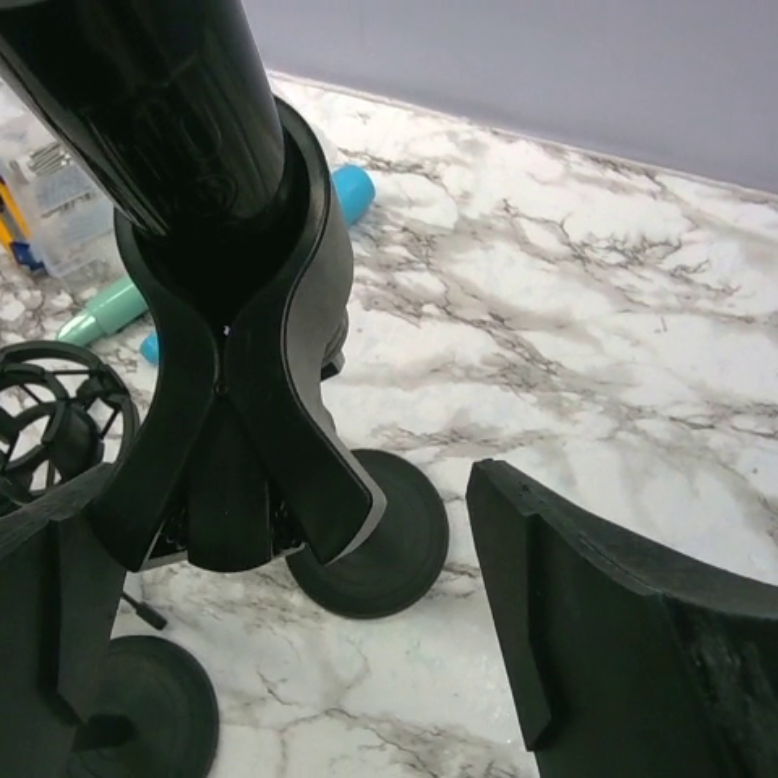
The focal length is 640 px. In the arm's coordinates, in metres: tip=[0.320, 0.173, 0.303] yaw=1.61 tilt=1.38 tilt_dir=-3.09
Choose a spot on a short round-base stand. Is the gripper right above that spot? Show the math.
Short round-base stand: pixel (380, 579)
Going straight down, the gripper lands at: (302, 476)
Offset right in the picture ≈ 0.017 m
Offset up in the picture ≈ 0.039 m, ignoring height (the point only appears below the landing spot because of the viewpoint)
Picture right, in the arm's axes = (cos(yaw), sin(yaw)) = (cos(1.61), sin(1.61)) = (-0.039, 0.999)
Picture up, in the arm's axes = (-sin(yaw), cos(yaw)) = (-0.999, -0.039)
Move = offset right × picture right + offset up × picture up = 0.017 × (-0.039, 0.999) + 0.039 × (-0.999, -0.039) = (-0.040, 0.015) m
Goal = tip + move = (0.320, 0.173) + (-0.040, 0.015) = (0.280, 0.188) m
Length of the move = √((-0.040)² + 0.015²) = 0.043 m
Lined up (within 0.02 m)? 0.043 ≥ 0.02, so no
